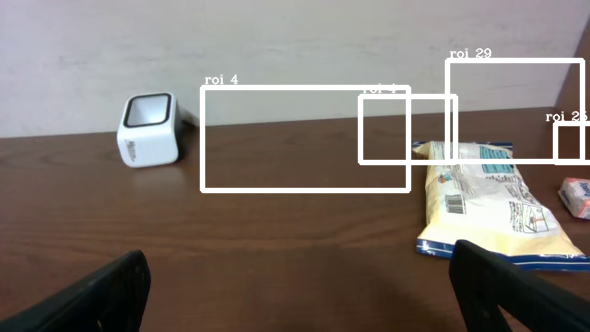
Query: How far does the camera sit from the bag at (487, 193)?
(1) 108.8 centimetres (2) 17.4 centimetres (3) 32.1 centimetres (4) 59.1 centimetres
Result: (3)
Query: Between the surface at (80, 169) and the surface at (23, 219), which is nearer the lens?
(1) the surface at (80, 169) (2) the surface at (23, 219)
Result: (2)
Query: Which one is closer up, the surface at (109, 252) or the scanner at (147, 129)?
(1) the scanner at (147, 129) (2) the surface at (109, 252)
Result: (2)
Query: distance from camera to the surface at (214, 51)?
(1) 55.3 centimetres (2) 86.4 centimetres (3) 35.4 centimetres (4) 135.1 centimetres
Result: (1)
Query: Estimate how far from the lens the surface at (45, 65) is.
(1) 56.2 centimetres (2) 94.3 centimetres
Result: (1)
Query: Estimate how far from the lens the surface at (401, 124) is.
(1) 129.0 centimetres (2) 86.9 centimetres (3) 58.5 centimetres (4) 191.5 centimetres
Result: (3)
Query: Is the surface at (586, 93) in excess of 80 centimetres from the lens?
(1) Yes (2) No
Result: (2)
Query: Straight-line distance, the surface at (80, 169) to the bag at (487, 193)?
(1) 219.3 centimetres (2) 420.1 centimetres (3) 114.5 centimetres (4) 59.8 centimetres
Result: (4)
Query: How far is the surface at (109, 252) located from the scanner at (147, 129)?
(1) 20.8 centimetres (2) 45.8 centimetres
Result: (1)
